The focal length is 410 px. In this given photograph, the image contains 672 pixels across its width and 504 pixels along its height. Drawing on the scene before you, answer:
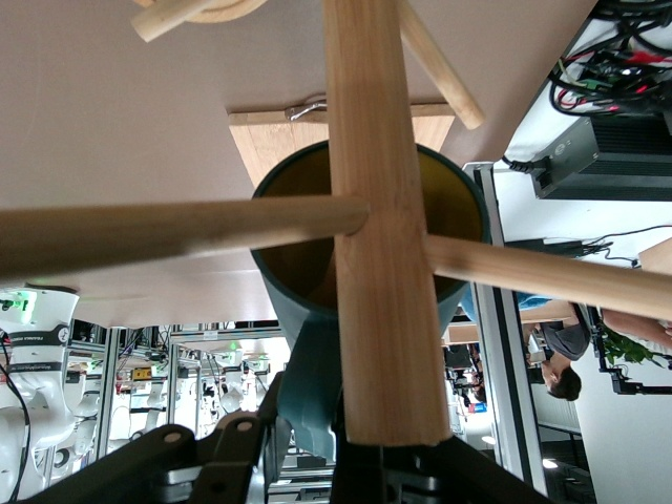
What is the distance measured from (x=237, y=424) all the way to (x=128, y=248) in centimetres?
7.8

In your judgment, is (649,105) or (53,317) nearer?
(649,105)

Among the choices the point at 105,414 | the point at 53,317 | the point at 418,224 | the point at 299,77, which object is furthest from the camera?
the point at 105,414

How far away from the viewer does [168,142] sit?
0.469m

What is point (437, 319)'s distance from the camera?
0.311 ft

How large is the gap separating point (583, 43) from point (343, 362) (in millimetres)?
426

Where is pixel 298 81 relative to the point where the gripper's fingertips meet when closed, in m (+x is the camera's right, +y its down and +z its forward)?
(-0.029, -0.230, 0.224)

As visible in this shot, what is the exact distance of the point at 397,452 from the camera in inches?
4.35

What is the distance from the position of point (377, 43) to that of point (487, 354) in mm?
465

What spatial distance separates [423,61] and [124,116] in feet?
1.213

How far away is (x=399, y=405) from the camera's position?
0.273 feet

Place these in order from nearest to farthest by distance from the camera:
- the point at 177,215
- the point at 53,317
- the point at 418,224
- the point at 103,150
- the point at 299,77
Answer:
1. the point at 177,215
2. the point at 418,224
3. the point at 299,77
4. the point at 103,150
5. the point at 53,317

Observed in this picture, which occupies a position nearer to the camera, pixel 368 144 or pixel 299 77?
pixel 368 144

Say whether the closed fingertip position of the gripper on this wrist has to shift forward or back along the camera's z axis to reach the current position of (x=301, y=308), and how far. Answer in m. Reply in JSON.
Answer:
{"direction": "back", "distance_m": 0.040}

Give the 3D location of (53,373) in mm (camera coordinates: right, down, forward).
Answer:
(-720, 294, 1014)

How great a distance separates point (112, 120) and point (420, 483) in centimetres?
46.0

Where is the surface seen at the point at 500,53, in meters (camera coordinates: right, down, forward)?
(0.147, -0.186, 0.369)

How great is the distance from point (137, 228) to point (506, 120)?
488 mm

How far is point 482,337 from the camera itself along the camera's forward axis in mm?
512

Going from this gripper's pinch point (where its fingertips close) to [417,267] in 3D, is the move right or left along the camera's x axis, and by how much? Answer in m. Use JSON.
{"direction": "right", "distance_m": 0.028}

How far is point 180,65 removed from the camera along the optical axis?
36.1cm

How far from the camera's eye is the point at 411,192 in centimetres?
9.9

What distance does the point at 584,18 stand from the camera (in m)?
0.339

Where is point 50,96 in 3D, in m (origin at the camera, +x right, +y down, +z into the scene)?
(-0.276, -0.154, 0.386)

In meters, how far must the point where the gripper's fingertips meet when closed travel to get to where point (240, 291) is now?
1.079

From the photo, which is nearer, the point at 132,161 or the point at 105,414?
the point at 132,161

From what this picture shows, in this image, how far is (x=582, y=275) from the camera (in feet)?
0.283
